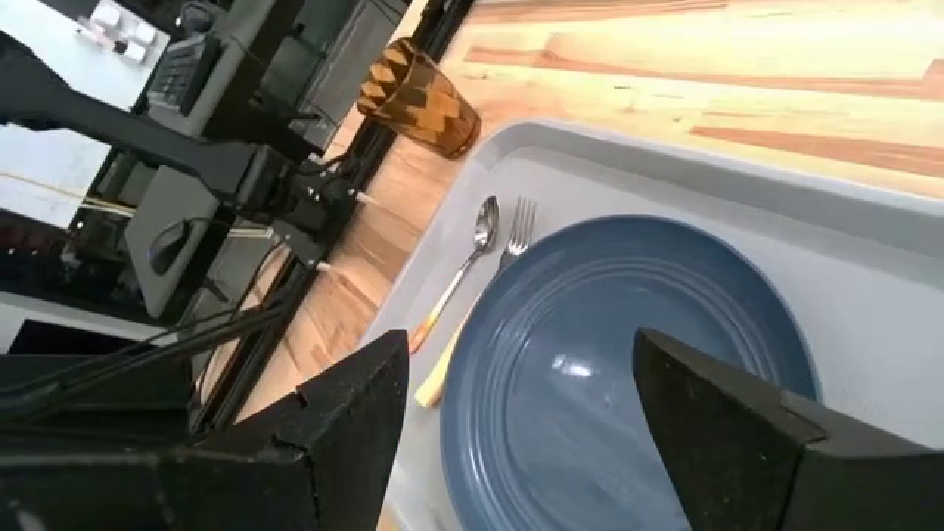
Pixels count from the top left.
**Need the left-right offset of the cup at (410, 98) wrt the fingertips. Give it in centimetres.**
left 8.3 centimetres

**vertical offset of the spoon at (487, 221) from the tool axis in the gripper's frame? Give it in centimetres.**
down 6.4 centimetres

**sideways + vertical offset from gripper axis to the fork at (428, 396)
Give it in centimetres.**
left 5.8 centimetres and down 20.0 centimetres

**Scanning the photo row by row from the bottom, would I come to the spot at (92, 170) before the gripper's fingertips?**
no

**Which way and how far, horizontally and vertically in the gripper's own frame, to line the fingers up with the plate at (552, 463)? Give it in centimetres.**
right 3.9 centimetres and down 19.3 centimetres

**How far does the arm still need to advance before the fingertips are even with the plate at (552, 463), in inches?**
6.7 inches

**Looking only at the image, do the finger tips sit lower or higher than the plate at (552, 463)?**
higher

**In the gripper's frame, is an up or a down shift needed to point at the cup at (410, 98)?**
up

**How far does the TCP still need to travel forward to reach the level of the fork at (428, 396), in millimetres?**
259 millimetres

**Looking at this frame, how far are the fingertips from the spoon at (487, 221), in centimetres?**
34.9 centimetres

